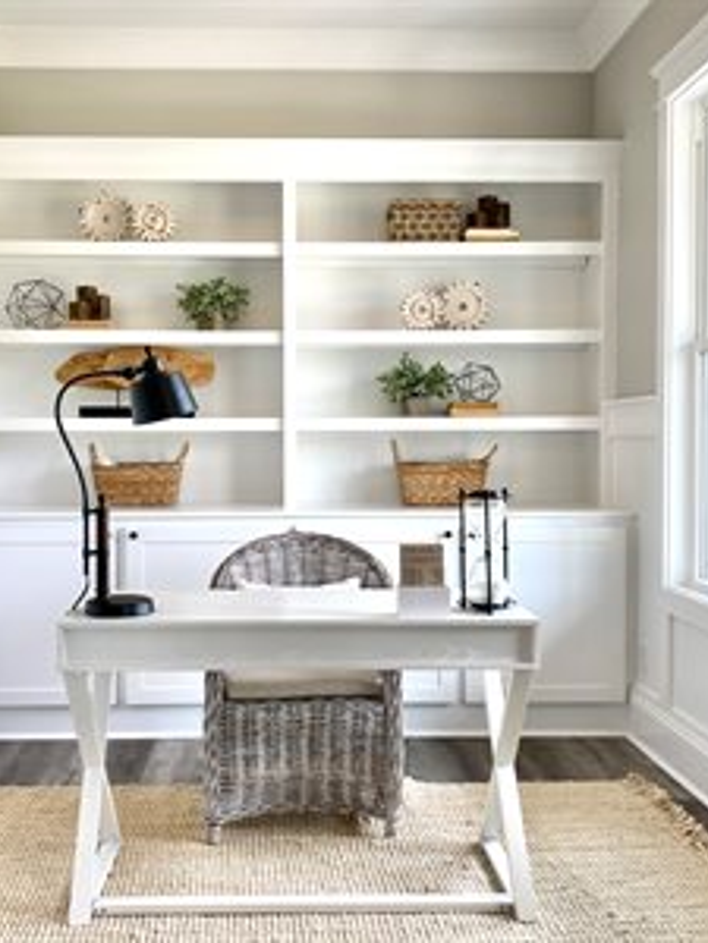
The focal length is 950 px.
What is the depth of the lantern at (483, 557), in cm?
256.7
